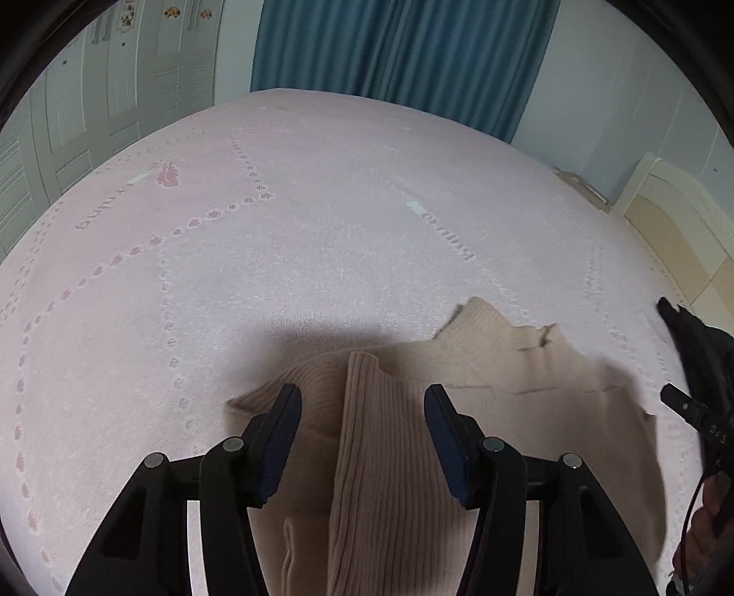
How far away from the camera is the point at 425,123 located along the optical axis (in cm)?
83.6

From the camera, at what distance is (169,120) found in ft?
3.69

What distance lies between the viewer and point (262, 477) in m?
0.07

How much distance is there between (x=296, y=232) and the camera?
26.9cm

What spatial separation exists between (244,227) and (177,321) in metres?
0.13

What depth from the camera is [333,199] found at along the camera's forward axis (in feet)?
1.06

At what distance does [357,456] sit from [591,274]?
1.735ft

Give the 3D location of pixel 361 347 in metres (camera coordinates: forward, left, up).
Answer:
(0.200, 0.001, -0.020)

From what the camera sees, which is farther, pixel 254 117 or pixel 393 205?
pixel 254 117

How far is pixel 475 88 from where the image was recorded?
4.208ft

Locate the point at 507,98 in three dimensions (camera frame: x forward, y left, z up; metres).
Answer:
(1.274, -0.976, 1.481)

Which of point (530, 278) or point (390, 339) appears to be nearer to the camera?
point (390, 339)

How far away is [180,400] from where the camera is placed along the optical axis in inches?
5.73

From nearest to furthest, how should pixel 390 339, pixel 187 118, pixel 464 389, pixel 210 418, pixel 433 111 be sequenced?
pixel 210 418 → pixel 464 389 → pixel 390 339 → pixel 187 118 → pixel 433 111

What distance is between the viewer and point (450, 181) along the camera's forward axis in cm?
45.7

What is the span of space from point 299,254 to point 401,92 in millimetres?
1802

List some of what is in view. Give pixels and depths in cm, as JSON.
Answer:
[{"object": "ribbed sleeve", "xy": [372, 459], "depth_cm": 12.5}, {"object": "pink bedspread", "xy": [321, 220], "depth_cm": 29.0}]

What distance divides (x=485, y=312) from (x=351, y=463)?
0.16m
